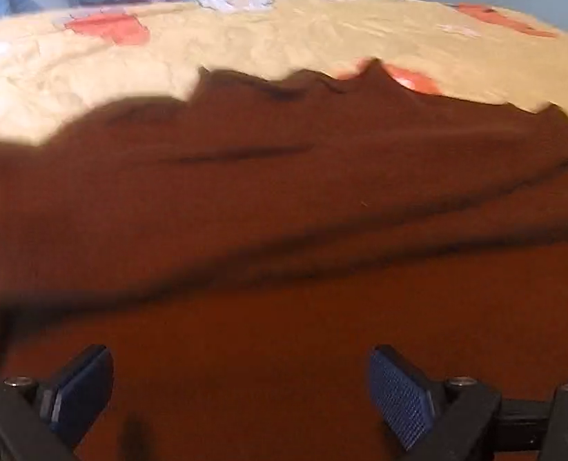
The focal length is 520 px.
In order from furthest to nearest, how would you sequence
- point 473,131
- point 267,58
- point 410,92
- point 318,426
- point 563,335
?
1. point 267,58
2. point 410,92
3. point 473,131
4. point 563,335
5. point 318,426

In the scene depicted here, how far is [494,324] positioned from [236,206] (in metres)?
0.140

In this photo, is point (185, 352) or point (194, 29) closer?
point (185, 352)

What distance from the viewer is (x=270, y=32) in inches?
21.50

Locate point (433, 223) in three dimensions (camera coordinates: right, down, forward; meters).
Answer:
(0.078, -0.004, 0.264)

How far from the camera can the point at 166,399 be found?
172 mm

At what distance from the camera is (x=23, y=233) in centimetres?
21.4

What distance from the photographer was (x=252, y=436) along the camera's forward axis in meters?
0.164

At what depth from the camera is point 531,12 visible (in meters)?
1.090

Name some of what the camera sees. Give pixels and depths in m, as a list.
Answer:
- dark brown garment [263,199]: 0.274 m

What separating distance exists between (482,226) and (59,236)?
0.213m

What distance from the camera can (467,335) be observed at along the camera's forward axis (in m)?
0.206

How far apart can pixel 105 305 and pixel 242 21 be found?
1.520ft

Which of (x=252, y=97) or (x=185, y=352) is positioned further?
(x=252, y=97)

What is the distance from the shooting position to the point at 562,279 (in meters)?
0.237

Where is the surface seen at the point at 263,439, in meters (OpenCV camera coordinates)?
(-0.006, 0.070, 0.163)

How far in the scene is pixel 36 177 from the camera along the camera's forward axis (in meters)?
0.262

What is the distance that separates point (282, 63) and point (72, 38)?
0.233 m
